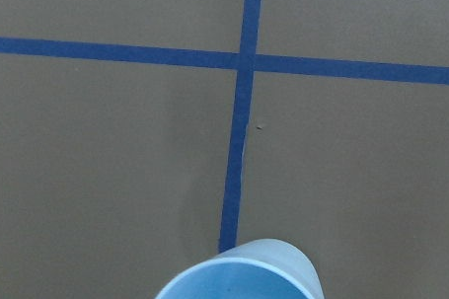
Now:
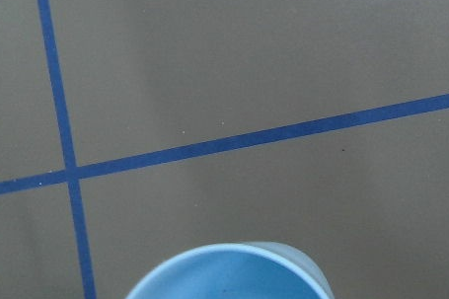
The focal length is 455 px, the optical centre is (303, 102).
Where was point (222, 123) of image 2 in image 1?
out of view
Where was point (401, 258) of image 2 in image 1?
out of view
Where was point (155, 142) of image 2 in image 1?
out of view
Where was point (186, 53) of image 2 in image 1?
out of view
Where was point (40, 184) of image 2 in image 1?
out of view
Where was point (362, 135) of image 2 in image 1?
out of view
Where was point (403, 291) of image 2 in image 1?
out of view
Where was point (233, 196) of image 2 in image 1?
out of view
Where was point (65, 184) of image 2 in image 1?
out of view
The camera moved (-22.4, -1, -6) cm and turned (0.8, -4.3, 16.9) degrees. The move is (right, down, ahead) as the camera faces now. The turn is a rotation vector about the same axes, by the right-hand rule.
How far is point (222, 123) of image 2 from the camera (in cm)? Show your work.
Same point in image 1: out of view, so can't triangulate
Depth by eye ≈ 34.8 cm
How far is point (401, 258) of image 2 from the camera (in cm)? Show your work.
Same point in image 1: out of view, so can't triangulate
Depth by eye ≈ 32.4 cm
